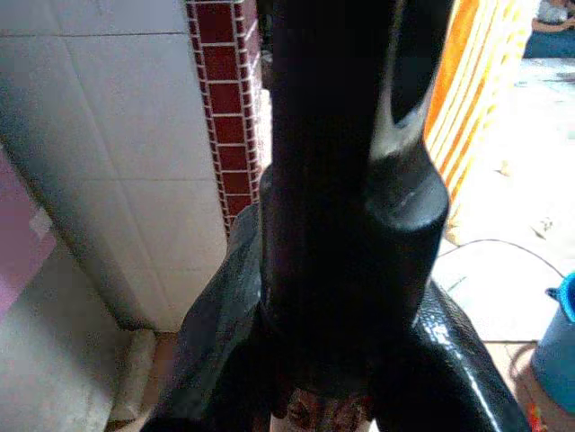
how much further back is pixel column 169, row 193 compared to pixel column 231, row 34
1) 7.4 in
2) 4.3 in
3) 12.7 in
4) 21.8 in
1

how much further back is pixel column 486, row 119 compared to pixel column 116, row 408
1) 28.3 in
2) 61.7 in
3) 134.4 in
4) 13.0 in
4

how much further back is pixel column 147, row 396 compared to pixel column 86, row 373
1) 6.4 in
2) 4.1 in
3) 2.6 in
1

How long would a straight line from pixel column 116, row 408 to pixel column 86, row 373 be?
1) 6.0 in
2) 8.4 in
1

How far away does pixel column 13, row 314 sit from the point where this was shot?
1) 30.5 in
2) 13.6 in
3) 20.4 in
3

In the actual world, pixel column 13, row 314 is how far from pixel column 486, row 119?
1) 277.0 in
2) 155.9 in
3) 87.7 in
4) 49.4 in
4

